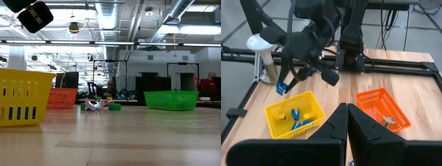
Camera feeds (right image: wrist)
From the camera's viewpoint, is the spot at (441,18) closer in than the bin located at (295,115)?
Options: Yes | No
No

From the camera's point of view, is the spot at (242,78) or the spot at (339,95) farther away?
Options: the spot at (339,95) | the spot at (242,78)
the spot at (242,78)

From where this photo was taken, how far away is the spot at (407,9)?
Options: 9.5 inches | 36.4 inches | 18.6 inches
36.4 inches

Which one is deeper in the image, the spot at (307,112) or the spot at (381,56)?
Options: the spot at (307,112) | the spot at (381,56)
the spot at (381,56)

How far back from the lens is the spot at (398,83)?
Options: 37.3 inches | 23.9 inches
23.9 inches

Please compute the straight-line distance between the spot at (381,56) and the bin located at (295,115).
Options: 5.4 inches | 19.1 inches | 8.3 inches | 12.6 inches
19.1 inches

Q: distance between the spot at (339,95) and the spot at (242,78)?
Options: 106.7 inches | 62.1 inches
62.1 inches

